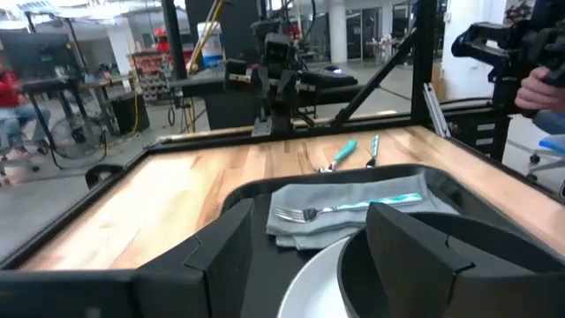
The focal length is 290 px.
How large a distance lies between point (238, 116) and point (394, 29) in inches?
135.11

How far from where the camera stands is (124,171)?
685 mm

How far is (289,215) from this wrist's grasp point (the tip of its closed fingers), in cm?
30.7

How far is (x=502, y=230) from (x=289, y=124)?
24.37 inches

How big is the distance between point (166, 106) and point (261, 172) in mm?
5423

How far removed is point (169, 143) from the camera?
2.730 ft

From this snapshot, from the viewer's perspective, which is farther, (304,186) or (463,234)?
(304,186)

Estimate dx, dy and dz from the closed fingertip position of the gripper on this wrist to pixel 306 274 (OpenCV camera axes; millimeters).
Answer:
(11, 90, 166)

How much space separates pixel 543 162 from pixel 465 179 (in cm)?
254.9

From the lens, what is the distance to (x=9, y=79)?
3419 millimetres

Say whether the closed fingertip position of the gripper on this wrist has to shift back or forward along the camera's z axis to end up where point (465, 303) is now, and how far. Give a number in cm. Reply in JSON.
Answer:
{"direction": "back", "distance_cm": 5.4}

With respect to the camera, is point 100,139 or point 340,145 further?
point 100,139

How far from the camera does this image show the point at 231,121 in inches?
102.59

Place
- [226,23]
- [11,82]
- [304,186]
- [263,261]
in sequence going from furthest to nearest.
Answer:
1. [11,82]
2. [226,23]
3. [304,186]
4. [263,261]

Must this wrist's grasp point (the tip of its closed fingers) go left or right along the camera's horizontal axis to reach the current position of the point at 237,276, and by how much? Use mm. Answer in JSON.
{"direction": "left", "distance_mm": 24}

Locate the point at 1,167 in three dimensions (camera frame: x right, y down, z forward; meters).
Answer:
(-3.197, 0.061, 3.191)

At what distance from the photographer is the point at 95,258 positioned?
407mm

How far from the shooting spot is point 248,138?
2.645 ft

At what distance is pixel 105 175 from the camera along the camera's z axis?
66.6 centimetres

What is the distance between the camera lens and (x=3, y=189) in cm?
294.9

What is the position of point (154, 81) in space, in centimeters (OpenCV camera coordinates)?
(-239.0, -146.4, 518.8)

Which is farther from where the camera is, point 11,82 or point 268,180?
point 11,82

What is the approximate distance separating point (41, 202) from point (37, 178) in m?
0.78

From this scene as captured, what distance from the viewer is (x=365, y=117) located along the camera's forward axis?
841mm

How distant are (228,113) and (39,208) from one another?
184.5 centimetres

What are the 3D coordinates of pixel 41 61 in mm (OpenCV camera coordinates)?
(-3032, -1249, 3513)

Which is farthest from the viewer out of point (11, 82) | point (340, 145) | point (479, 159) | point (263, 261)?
point (11, 82)
